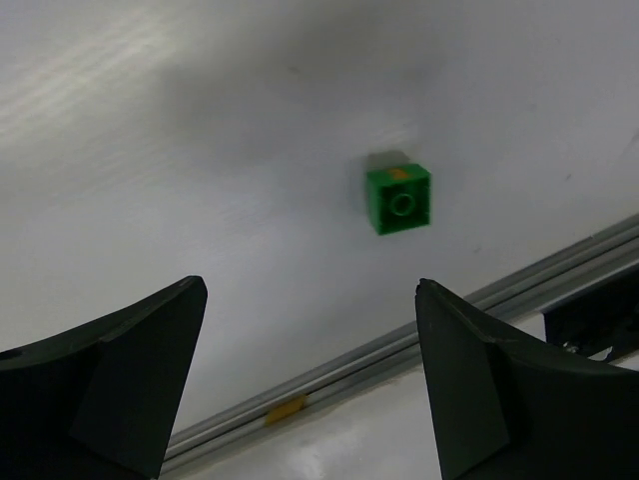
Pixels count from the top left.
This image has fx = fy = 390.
**From the camera, how far is the point at column 211, row 318? I need it in cm.**
25.5 cm

**Which is closer to where the photo was taken from, the point at column 286, row 241 or the point at column 149, row 442?**
the point at column 149, row 442

**Is it the case that the point at column 630, row 232 is closer to the camera than the point at column 105, row 379?**
no

**Report the point-to-point distance between the point at column 211, row 318 and the point at column 33, row 215. I need it in cm.**
11.4 cm

**Calculate the distance from the point at column 630, row 232 to the point at column 105, row 379. I need it in cm.**
35.7 cm

**Straight-line distance, the point at column 376, row 92 to the point at column 149, row 442? I need it in cm.**
18.3 cm

**How far into the scene is the point at column 33, row 215, counting from the camera? I need it in cm.**
19.9 cm

**does the camera sit more than 9.3 cm from the point at column 376, row 92**
yes

